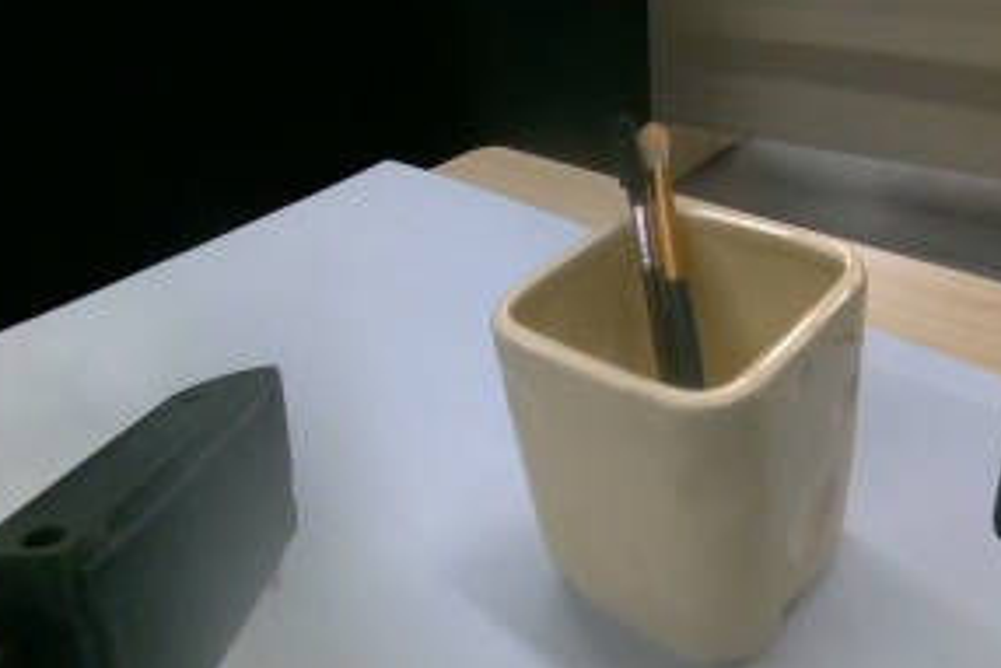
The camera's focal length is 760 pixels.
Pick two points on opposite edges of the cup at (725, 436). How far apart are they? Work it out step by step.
Real span ≈ 9.7 cm
Edge pixels: (512, 419), (850, 446)
Span in pixels = sqrt((850 - 512)^2 + (446 - 419)^2) = 339 px
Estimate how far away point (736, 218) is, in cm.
22.8
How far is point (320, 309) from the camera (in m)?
0.44
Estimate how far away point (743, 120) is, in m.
1.62
